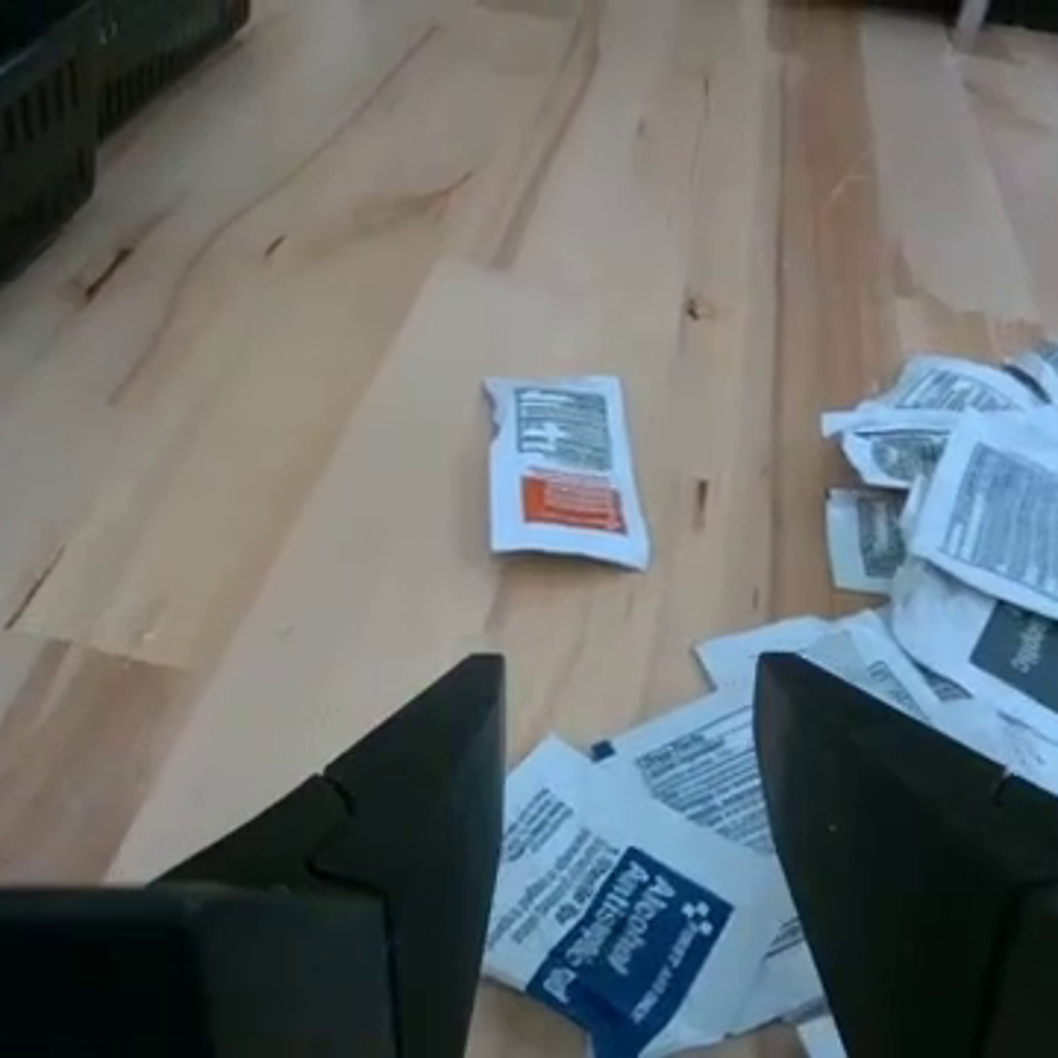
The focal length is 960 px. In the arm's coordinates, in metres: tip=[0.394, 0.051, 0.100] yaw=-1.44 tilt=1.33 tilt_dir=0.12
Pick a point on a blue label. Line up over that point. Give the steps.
Blue label: pixel (618, 971)
Where the gripper would land: (605, 943)
Offset right in the image: about 0.002 m
Offset up in the image: about -0.003 m
Image right, in the arm's axes = (cos(yaw), sin(yaw)) = (cos(-1.44), sin(-1.44)) = (0.130, -0.991)
Image up, in the arm's axes = (-sin(yaw), cos(yaw)) = (0.991, 0.130)
Move = offset right * image right + offset up * image up = 0.002 * (0.130, -0.991) + (-0.003) * (0.991, 0.130) = (-0.003, -0.002) m
New position = tip + move = (0.394, 0.051) + (-0.003, -0.002) = (0.391, 0.049) m
Length of the move = sqrt((-0.003)^2 + (-0.002)^2) = 0.004 m
Lined up already (within 0.02 m)? 0.004 < 0.02, so yes
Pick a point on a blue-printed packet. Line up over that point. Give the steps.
Blue-printed packet: pixel (639, 906)
Where the gripper would land: (605, 943)
Offset right in the image: about 0.005 m
Offset up in the image: about 0.005 m
Image right, in the arm's axes = (cos(yaw), sin(yaw)) = (cos(-1.44), sin(-1.44)) = (0.130, -0.991)
Image up, in the arm's axes = (-sin(yaw), cos(yaw)) = (0.991, 0.130)
Move = offset right * image right + offset up * image up = 0.005 * (0.130, -0.991) + 0.005 * (0.991, 0.130) = (0.006, -0.004) m
New position = tip + move = (0.394, 0.051) + (0.006, -0.004) = (0.400, 0.047) m
Length of the move = sqrt(0.006^2 + (-0.004)^2) = 0.007 m
Lined up already (within 0.02 m)? 0.007 < 0.02, so yes
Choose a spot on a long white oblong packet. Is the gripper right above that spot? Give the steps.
Long white oblong packet: pixel (565, 498)
Where the gripper would land: (605, 943)
Offset right in the image: about -0.006 m
Offset up in the image: about 0.093 m
Image right, in the arm's axes = (cos(yaw), sin(yaw)) = (cos(-1.44), sin(-1.44)) = (0.130, -0.991)
Image up, in the arm's axes = (-sin(yaw), cos(yaw)) = (0.991, 0.130)
Move = offset right * image right + offset up * image up = -0.006 * (0.130, -0.991) + 0.093 * (0.991, 0.130) = (0.091, 0.018) m
New position = tip + move = (0.394, 0.051) + (0.091, 0.018) = (0.485, 0.069) m
Length of the move = sqrt(0.091^2 + 0.018^2) = 0.093 m
Lined up (within 0.02 m)? 0.093 >= 0.02, so no
